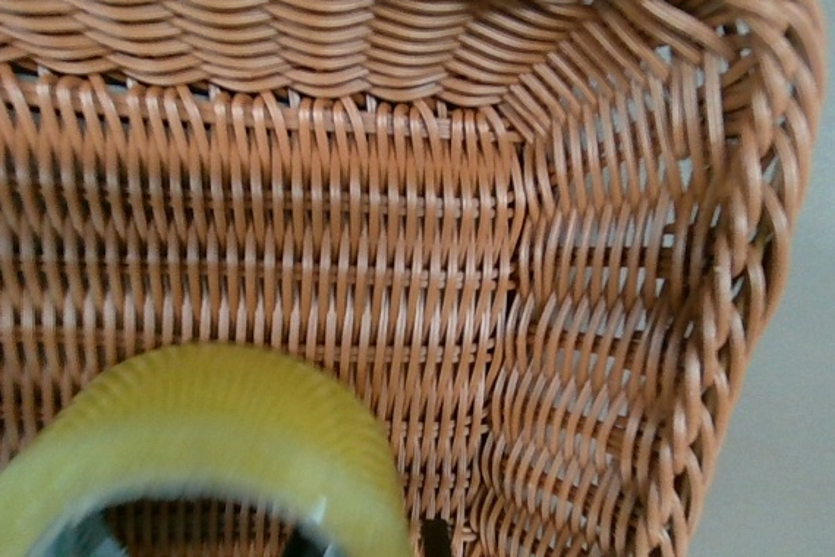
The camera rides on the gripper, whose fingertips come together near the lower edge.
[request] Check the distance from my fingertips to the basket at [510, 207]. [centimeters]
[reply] 10.9 cm
